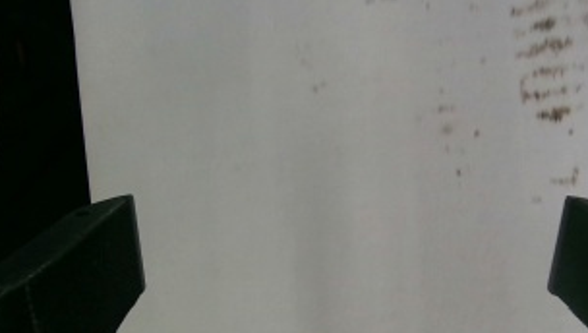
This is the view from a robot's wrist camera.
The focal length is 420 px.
the spot at pixel (323, 86) camera range (cm): 21.4
est. distance the spot at pixel (494, 28) to the spot at pixel (360, 99) (cm): 7.6
depth reading for the spot at pixel (360, 99) (cm): 21.3
viewer distance to the spot at pixel (484, 146) (cm): 20.8
d(the spot at pixel (53, 33), the spot at pixel (58, 169)) (cm): 12.8
depth to the spot at pixel (53, 33) (cm): 36.9
